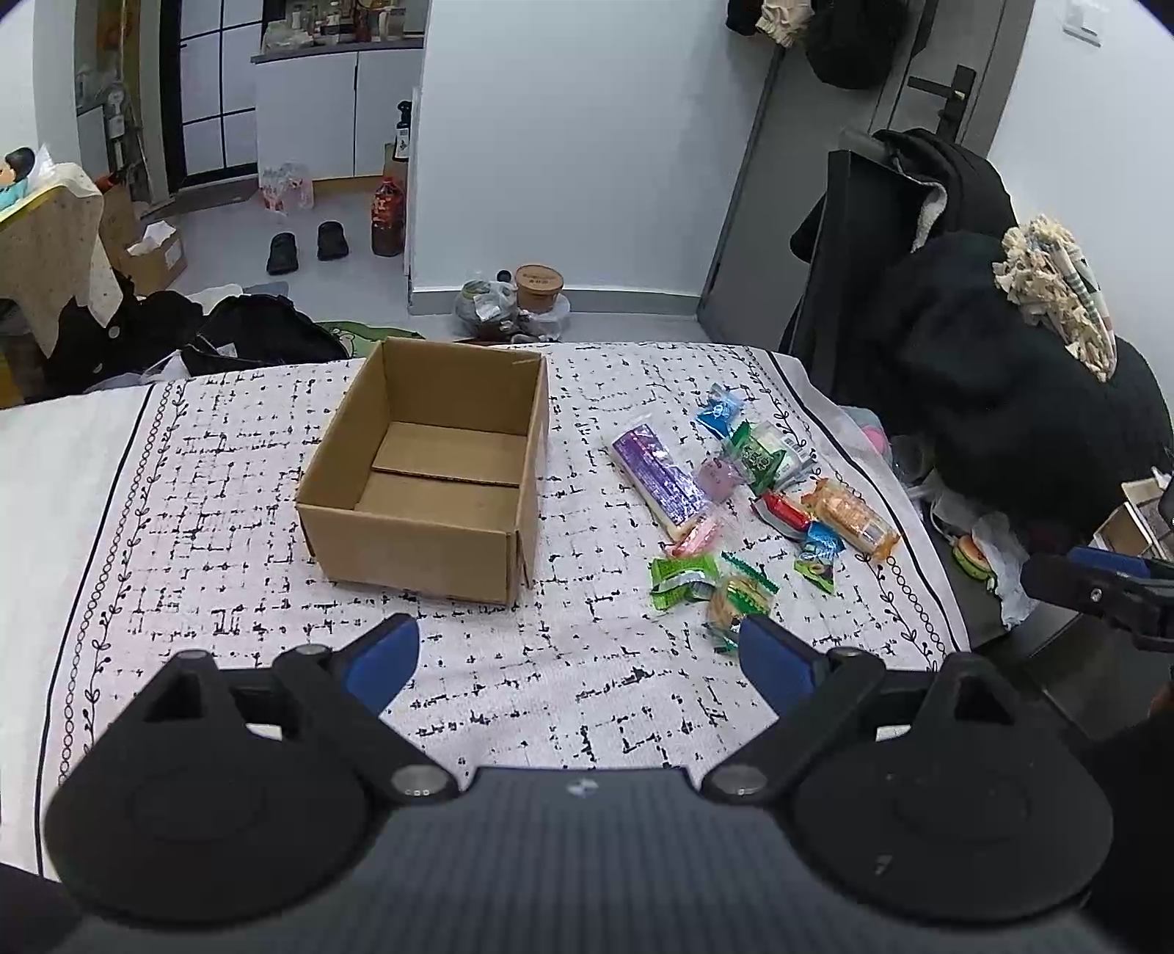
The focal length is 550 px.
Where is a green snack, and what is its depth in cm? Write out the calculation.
Pixel: (690, 577)
Edge pixels: (651, 585), (718, 579)
Size in the image = sqrt((718 - 651)^2 + (585 - 579)^2) = 67 px
True size: about 5.6 cm
Depth = focal length * true size / size in the image = 550 * 5.6 / 67 = 46.0 cm
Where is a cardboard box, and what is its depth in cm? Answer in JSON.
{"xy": [417, 492], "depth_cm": 47.3}
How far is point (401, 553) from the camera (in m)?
0.358
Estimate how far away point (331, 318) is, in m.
1.441
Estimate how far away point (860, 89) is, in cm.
87.4
